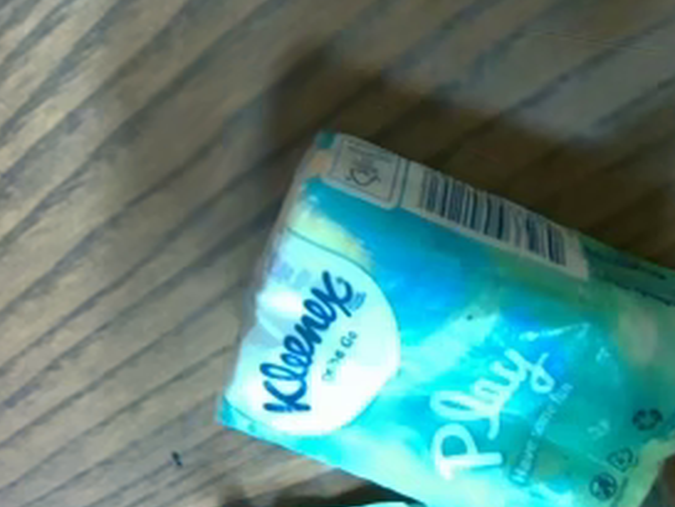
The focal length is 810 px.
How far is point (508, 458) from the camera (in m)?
0.13
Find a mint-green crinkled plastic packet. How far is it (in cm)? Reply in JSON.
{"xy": [480, 359], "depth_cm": 12.7}
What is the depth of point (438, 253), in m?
0.12
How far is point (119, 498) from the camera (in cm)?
19.1
